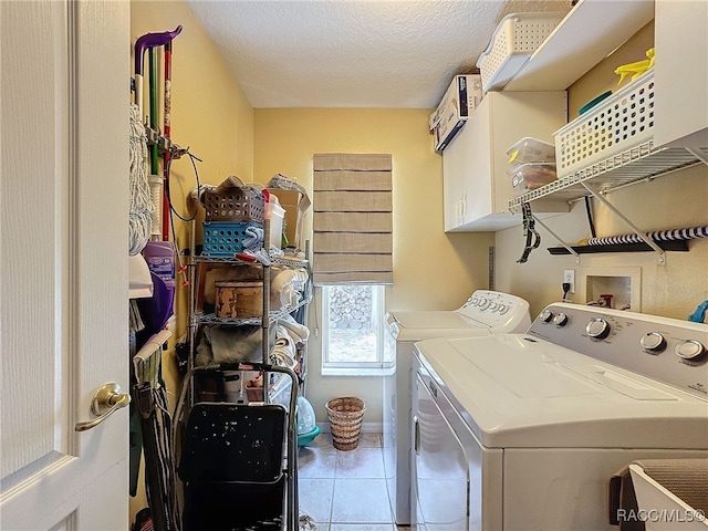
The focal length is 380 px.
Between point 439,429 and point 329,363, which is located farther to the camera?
point 329,363

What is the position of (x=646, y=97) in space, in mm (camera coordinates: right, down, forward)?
(748, -428, 968)

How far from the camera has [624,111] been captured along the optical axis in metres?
1.05

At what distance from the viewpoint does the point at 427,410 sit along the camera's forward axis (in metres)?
1.30

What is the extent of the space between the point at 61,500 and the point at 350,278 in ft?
7.44

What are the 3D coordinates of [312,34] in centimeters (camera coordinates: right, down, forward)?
(-22, -121, 200)

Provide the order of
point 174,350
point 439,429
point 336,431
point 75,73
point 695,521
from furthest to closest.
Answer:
point 336,431
point 174,350
point 439,429
point 75,73
point 695,521

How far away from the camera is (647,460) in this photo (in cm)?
70

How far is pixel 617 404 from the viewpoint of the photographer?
2.62 ft

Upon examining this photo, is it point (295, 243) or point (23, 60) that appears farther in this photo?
point (295, 243)

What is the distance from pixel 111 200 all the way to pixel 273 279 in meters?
1.15

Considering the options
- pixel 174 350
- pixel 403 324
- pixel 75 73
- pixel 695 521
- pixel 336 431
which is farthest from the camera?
pixel 336 431

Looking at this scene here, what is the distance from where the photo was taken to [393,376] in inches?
79.6

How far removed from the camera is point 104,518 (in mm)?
746

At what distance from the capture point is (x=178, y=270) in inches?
63.6

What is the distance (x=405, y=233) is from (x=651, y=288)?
178 cm

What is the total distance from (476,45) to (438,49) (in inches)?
8.1

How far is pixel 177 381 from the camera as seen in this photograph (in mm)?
1668

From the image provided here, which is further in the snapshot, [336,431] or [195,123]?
[336,431]

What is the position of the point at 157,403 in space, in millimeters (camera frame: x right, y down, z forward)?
(-576, 404, 1111)

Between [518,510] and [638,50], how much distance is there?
64.7 inches

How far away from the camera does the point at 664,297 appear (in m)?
1.25

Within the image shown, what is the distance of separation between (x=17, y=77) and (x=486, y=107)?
193 centimetres
